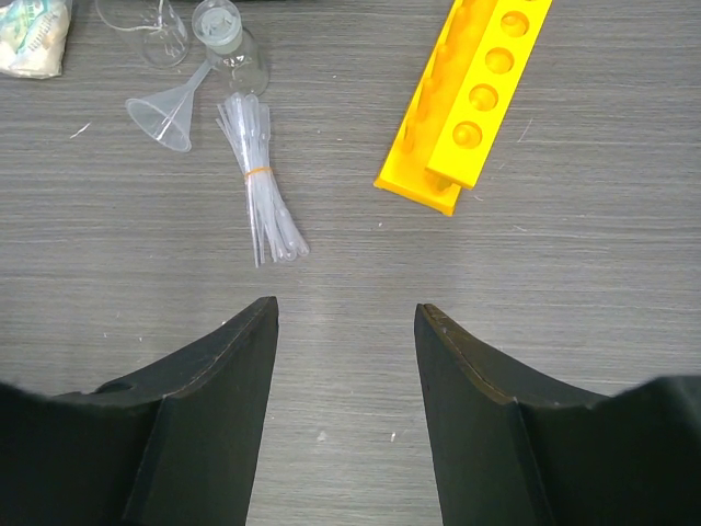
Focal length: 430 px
[request] Guess how far point <505, 88> is from the lens.
[reply] About 12 in.
[request] From where this photo was taken, how far away is point <365, 129>?
[reply] Looks like 16 in.
[request] Looking at this photo, what's the depth of point <656, 73>?
[reply] About 16 in.
[request] what depth is point <141, 346> at
[reply] 16 in, roughly.
